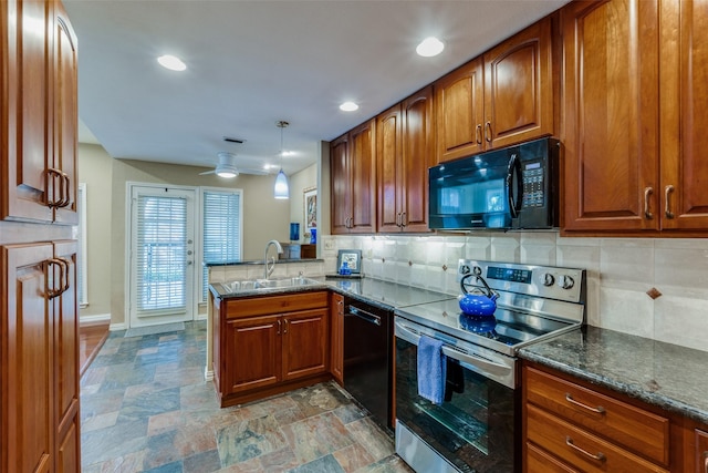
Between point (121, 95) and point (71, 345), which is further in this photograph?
point (121, 95)

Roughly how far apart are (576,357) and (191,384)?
119 inches

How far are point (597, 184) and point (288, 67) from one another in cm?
184

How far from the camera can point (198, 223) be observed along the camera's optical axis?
5.10 m

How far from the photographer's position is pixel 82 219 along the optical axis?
4.55 m

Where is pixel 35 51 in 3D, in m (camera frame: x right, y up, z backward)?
(-0.89, 0.51, -0.89)

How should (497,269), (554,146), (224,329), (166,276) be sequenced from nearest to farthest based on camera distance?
(554,146), (497,269), (224,329), (166,276)

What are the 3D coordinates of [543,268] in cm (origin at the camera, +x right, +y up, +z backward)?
(105, -18, -177)

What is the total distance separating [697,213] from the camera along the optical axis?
1.10m

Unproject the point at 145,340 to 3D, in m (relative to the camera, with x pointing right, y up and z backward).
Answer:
(-2.68, -1.34, -4.11)

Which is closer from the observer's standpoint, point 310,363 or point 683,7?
point 683,7

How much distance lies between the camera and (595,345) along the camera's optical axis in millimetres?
1359

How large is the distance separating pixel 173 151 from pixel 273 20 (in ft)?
10.6

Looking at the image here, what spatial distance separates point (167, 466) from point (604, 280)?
2.63 meters

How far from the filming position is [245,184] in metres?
5.48

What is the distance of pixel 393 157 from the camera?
2648 mm

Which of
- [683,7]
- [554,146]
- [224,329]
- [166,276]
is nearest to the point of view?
[683,7]

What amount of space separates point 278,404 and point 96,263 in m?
3.95

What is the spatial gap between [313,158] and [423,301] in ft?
10.1

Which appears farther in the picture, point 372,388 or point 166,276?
point 166,276

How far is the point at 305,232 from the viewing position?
5.20m

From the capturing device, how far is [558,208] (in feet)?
5.00

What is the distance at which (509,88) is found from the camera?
1741 millimetres
